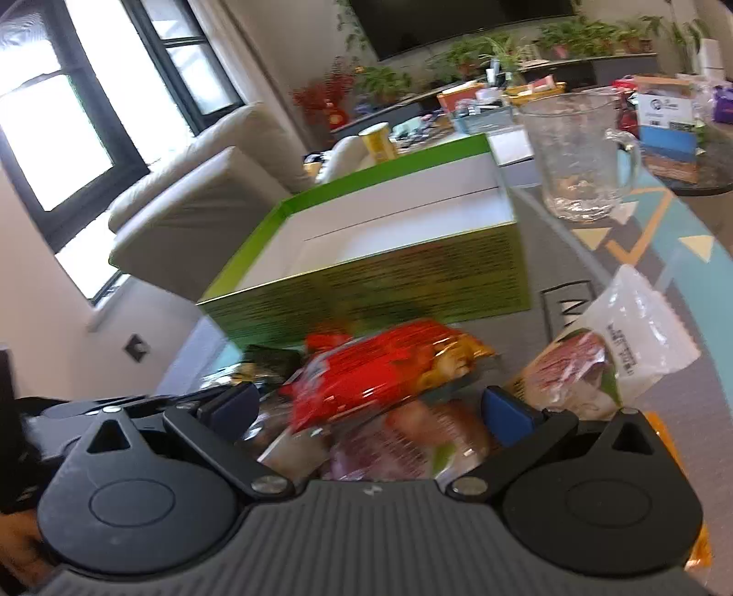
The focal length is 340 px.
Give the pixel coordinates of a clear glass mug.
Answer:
[577, 156]

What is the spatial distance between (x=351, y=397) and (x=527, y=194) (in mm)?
286

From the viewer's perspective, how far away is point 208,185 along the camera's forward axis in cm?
56.7

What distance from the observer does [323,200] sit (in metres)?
0.41

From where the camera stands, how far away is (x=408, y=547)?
4.1cm

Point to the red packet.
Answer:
[380,376]

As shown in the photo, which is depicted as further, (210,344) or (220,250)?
(220,250)

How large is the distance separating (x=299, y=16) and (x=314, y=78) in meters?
0.55

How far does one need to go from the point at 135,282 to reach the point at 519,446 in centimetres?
140.1

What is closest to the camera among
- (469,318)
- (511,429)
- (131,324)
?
(511,429)

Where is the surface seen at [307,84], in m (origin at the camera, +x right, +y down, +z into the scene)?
(-0.473, -1.669, 2.163)

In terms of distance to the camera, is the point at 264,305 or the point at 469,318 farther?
the point at 264,305

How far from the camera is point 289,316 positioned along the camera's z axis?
10.40 inches

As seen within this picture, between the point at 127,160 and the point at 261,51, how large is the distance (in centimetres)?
143.4

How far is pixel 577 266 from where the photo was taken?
0.708ft

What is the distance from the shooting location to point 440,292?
0.22 meters

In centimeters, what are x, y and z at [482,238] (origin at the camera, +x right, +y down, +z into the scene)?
(6.3, -3.7, 18.2)

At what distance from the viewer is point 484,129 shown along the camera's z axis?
2.634 feet

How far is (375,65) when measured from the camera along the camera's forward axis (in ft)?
6.62
